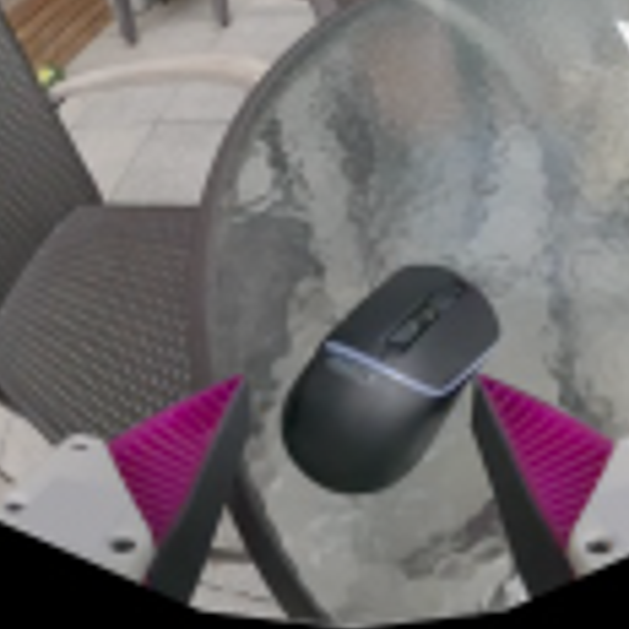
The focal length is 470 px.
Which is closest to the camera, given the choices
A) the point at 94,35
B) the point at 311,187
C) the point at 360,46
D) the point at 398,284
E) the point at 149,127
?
the point at 398,284

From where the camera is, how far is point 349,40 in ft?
1.290

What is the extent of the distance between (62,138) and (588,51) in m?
0.848

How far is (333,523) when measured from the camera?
19.7 centimetres

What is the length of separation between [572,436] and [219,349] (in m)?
0.184

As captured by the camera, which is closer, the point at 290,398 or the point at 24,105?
the point at 290,398

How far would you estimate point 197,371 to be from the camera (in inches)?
9.93

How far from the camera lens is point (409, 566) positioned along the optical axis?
0.181 meters

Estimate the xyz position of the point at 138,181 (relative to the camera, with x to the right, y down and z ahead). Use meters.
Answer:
(-0.615, -0.428, 1.512)

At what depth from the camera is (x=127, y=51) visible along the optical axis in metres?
2.098

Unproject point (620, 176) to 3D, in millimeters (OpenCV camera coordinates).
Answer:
(206, -83, 262)

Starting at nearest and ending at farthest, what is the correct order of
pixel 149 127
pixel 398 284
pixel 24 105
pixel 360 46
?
pixel 398 284 < pixel 360 46 < pixel 24 105 < pixel 149 127

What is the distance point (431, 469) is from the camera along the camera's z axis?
203 millimetres

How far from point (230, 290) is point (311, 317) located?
5.2cm

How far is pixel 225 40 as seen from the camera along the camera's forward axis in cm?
196.2

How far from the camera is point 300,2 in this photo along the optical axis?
208.7 cm

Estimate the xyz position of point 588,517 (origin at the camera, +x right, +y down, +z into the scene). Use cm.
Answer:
(5.2, 4.5, 7.7)

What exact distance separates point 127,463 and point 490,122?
1.042ft

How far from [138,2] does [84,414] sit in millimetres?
2776

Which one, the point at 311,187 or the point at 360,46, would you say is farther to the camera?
the point at 360,46

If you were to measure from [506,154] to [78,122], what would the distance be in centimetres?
204.9

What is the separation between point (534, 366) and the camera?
21.8 centimetres

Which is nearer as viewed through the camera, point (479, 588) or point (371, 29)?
point (479, 588)
